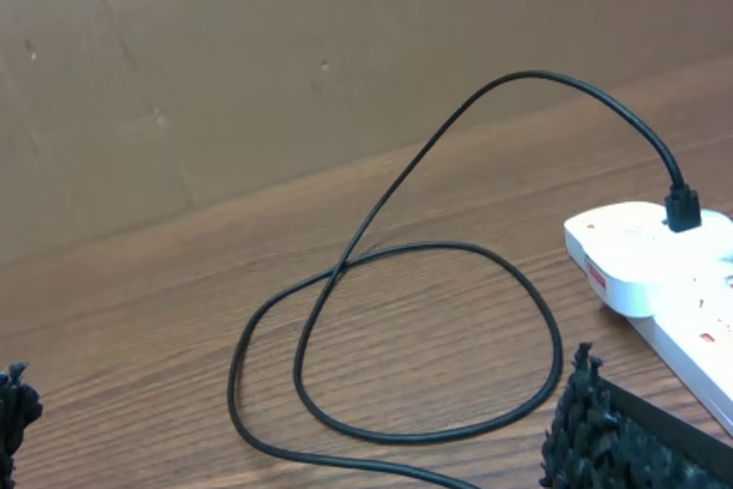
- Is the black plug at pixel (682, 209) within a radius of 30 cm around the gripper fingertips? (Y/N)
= Y
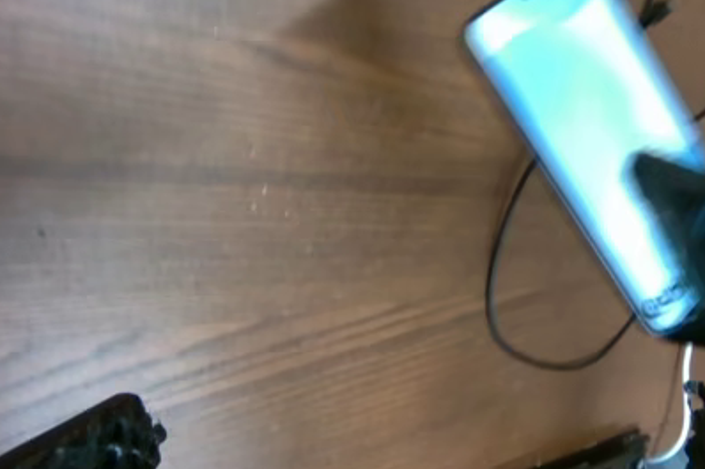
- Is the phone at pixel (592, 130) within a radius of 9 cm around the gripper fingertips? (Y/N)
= N
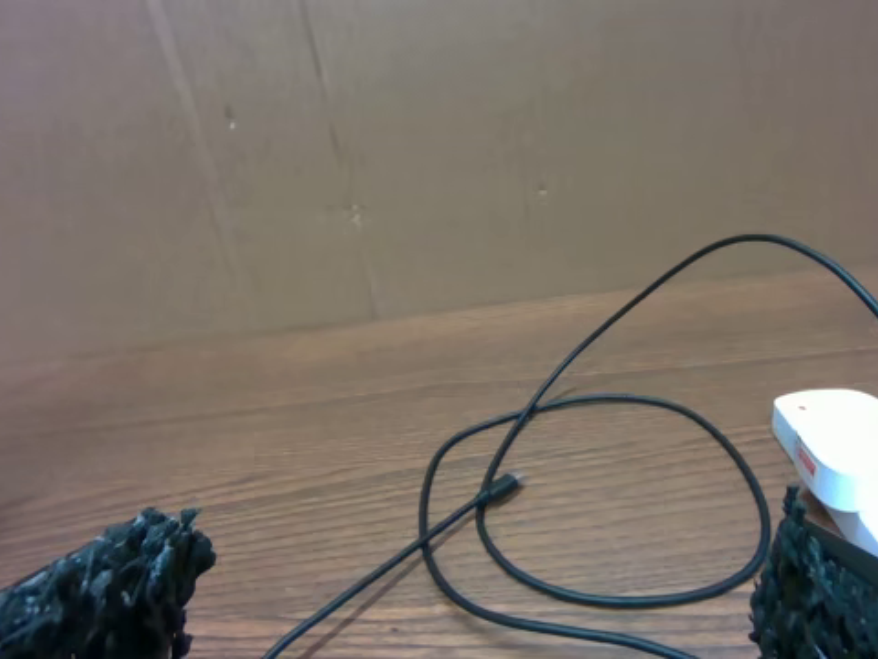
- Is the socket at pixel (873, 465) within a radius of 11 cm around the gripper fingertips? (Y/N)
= N
